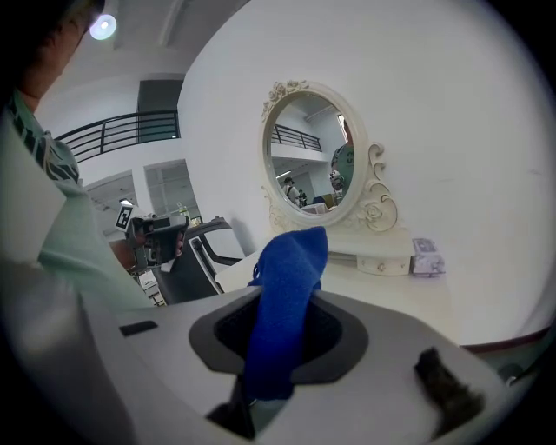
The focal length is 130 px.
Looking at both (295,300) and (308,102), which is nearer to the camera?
(295,300)

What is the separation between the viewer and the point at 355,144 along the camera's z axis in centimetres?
37.2

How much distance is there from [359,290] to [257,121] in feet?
3.123

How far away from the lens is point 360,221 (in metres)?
0.461

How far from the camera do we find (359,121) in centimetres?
33.4

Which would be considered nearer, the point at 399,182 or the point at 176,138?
the point at 399,182

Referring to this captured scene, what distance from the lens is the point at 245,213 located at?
1.058m

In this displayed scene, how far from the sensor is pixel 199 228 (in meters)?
0.829

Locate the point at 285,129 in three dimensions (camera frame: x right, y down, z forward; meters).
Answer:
(0.028, -0.463, 0.572)

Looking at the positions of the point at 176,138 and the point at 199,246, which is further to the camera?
the point at 176,138

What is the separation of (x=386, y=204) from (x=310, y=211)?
33.9cm

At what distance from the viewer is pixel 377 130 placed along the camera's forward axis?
1.024 ft

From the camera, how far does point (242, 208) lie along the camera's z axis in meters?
1.060

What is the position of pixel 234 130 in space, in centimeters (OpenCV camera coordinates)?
(-33.0, -67.8, 82.0)

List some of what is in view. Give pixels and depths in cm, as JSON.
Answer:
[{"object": "tabletop", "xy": [383, 291], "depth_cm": 29.2}, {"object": "cloth", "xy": [283, 303], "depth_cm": 7.9}]

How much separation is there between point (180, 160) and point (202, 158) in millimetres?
1218

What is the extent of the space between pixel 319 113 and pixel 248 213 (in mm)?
807

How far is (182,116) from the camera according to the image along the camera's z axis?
1.648 metres
